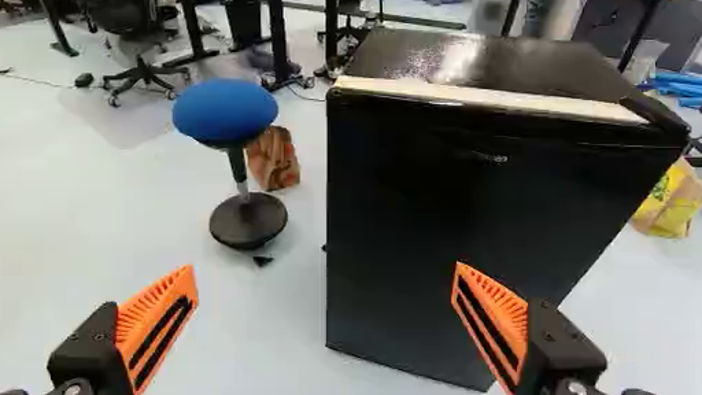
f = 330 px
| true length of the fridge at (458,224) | 92.8 cm |
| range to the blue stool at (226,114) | 89.4 cm |
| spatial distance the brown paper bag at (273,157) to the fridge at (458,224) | 101.1 cm |
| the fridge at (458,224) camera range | 55.2 cm |
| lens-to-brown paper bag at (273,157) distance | 143.1 cm |
